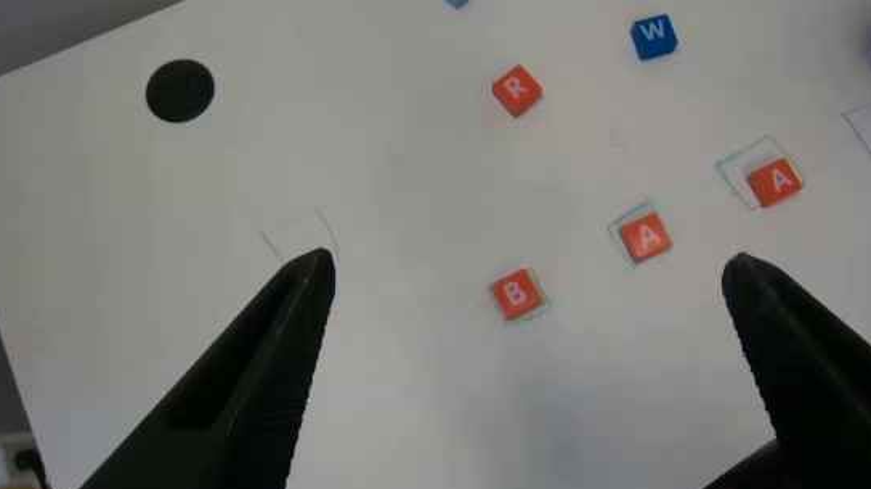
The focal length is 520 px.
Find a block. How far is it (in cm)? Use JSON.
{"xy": [517, 88], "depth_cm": 42.4}
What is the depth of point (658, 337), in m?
0.406
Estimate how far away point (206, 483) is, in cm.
6.8
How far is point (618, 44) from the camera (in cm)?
44.8
